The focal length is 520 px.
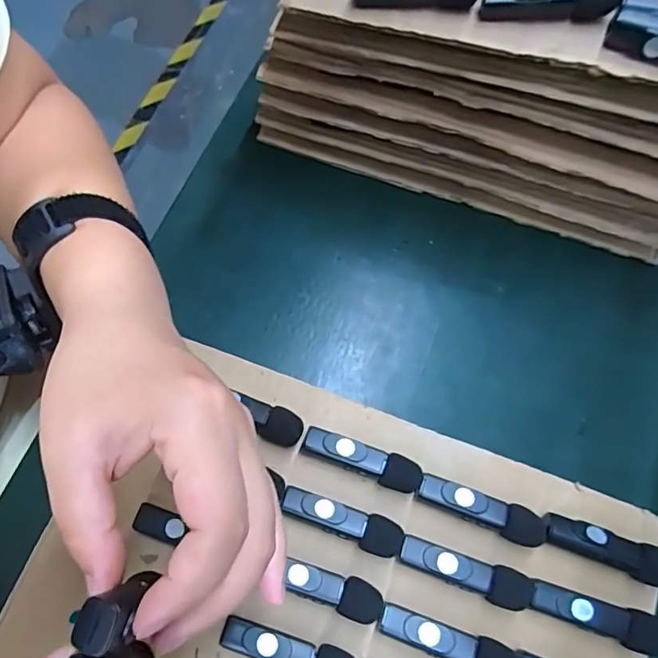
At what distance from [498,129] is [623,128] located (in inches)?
2.58

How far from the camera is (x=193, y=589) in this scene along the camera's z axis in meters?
0.144

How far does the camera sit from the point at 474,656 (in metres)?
0.243

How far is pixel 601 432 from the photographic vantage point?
0.345 meters

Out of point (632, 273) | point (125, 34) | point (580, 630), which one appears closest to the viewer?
point (580, 630)

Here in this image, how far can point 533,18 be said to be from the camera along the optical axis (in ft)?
1.030

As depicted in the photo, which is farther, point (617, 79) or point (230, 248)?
point (230, 248)

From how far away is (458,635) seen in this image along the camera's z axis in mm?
245

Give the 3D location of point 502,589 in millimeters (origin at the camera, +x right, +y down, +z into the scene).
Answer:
(85, 130, 260)

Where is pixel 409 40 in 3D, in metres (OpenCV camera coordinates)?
(0.040, -0.154, 0.318)

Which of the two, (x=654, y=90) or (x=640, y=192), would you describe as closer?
(x=654, y=90)

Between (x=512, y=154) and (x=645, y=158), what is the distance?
7.0 centimetres

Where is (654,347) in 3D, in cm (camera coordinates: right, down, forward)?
(20.7, 1.6, 37.5)

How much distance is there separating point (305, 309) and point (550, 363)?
0.528ft

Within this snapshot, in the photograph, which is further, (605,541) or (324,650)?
(605,541)

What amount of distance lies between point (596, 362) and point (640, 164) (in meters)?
0.118

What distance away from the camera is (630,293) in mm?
390

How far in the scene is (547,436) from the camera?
33.6 cm

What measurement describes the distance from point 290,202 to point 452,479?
229 millimetres

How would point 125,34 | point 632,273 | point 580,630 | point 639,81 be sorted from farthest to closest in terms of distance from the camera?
point 125,34, point 632,273, point 639,81, point 580,630

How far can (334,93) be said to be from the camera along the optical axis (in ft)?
1.203

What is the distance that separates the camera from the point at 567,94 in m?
0.326

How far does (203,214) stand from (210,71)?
3.839ft
